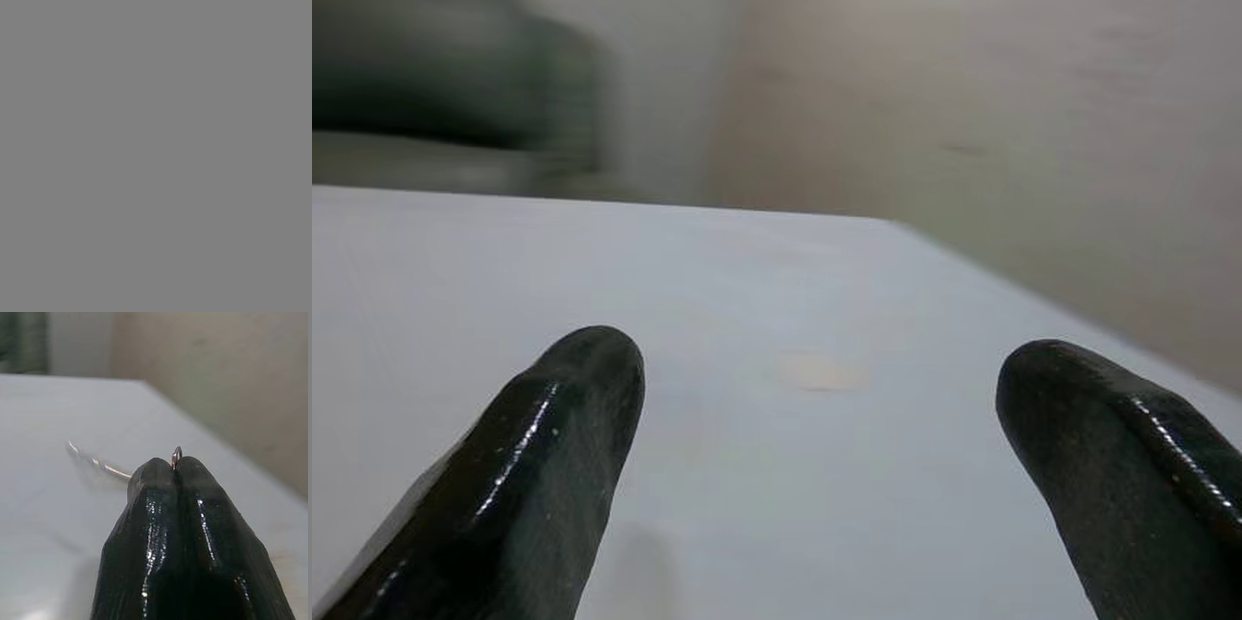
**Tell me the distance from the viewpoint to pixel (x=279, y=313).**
30.6 inches.

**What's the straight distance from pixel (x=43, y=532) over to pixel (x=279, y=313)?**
31.3 inches.

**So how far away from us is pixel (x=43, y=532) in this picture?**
9.9 inches.

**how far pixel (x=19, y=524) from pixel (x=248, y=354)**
29.8 inches.

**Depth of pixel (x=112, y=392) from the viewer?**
33.5 inches.

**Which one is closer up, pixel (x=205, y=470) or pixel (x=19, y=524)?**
Pixel (x=205, y=470).

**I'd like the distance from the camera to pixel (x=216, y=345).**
35.6 inches.

